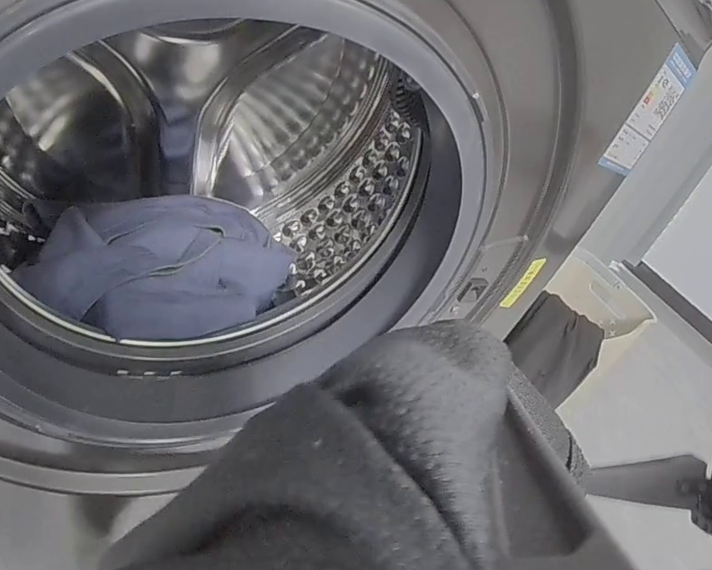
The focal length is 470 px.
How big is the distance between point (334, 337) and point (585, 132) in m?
0.252

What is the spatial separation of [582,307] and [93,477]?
3.260 feet

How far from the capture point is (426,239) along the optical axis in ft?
1.113

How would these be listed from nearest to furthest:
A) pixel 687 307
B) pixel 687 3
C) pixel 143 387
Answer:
pixel 687 3
pixel 143 387
pixel 687 307

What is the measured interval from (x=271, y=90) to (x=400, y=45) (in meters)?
0.346

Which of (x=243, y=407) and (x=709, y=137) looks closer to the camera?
(x=243, y=407)

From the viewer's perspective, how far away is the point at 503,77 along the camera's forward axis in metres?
0.228

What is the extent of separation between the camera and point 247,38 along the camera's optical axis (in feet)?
1.387

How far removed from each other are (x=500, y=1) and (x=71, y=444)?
1.251 feet

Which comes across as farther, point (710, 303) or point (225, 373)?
point (710, 303)

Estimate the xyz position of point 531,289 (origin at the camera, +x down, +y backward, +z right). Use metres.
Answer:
(0.009, -0.413, 0.158)

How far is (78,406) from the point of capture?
0.293 meters

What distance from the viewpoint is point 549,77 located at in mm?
236

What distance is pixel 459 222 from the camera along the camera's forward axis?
0.298 m

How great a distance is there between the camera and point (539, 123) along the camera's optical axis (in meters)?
0.265

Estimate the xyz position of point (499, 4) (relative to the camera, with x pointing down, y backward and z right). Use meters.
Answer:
(-0.134, -0.190, 0.068)

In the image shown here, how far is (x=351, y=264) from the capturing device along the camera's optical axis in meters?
0.416

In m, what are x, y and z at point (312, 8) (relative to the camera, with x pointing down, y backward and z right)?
(-0.102, -0.157, -0.020)

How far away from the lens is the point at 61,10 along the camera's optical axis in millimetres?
126

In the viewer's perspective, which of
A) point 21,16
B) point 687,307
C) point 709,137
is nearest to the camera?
point 21,16

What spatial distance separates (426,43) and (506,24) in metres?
0.051

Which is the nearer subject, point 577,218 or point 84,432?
point 84,432

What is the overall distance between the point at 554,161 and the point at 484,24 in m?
0.133
